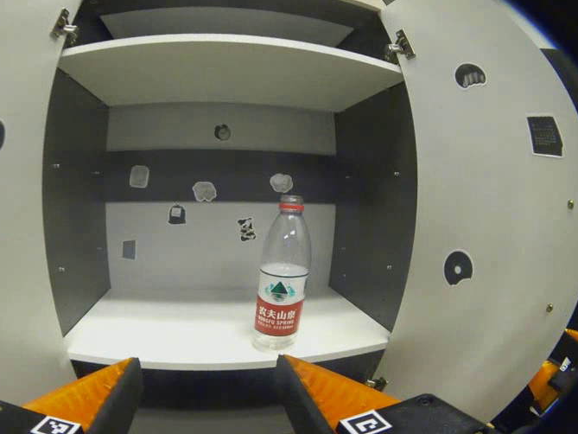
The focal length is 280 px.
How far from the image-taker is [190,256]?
0.530 metres

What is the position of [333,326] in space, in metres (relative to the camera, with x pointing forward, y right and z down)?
(0.423, 0.083, 0.199)

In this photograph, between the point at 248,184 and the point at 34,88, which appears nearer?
the point at 34,88

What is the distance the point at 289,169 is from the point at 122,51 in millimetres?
412

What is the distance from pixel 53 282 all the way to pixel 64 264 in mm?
44

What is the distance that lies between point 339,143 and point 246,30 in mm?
337

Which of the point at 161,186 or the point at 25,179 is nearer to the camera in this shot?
the point at 25,179

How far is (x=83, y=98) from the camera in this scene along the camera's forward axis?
12.47 inches

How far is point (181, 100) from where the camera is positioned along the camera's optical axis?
18.97 inches

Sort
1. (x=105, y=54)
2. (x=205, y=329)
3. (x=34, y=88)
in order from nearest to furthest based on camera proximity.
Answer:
1. (x=34, y=88)
2. (x=105, y=54)
3. (x=205, y=329)

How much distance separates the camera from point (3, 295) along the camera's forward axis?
12.8 cm

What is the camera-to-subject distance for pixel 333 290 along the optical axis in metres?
0.606

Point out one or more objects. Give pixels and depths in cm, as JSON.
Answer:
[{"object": "cabinet", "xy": [225, 71], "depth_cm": 36.6}]

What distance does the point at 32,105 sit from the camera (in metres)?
0.165

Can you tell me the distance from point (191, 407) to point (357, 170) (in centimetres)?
59.4

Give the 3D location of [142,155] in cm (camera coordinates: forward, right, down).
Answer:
(47.9, -28.1, -14.5)

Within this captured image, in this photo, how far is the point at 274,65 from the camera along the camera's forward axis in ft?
1.159

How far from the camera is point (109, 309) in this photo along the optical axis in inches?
14.69
